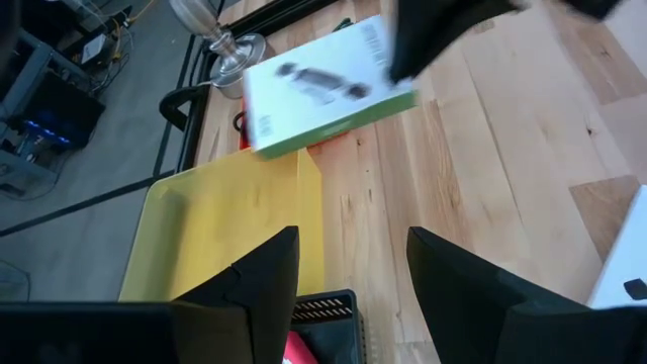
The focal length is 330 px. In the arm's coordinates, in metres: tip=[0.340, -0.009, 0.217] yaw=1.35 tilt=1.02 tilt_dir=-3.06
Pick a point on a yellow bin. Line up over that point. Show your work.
Yellow bin: pixel (218, 207)
Where the gripper would land: (452, 341)
Error right in the picture ≈ -0.288 m
Error up in the picture ≈ 0.199 m
Picture right, in the arm's axes = (cos(yaw), sin(yaw)) = (cos(1.35), sin(1.35)) = (0.219, 0.976)
Picture up, in the arm's axes = (-sin(yaw), cos(yaw)) = (-0.976, 0.219)
Move = error right × picture right + error up × picture up = -0.288 × (0.219, 0.976) + 0.199 × (-0.976, 0.219) = (-0.257, -0.238) m
Target = tip + move = (0.340, -0.009) + (-0.257, -0.238) = (0.083, -0.247) m
Length of the move = √((-0.257)² + (-0.238)²) = 0.350 m
Lined up to begin with (within 0.02 m)? 0.350 ≥ 0.02, so no
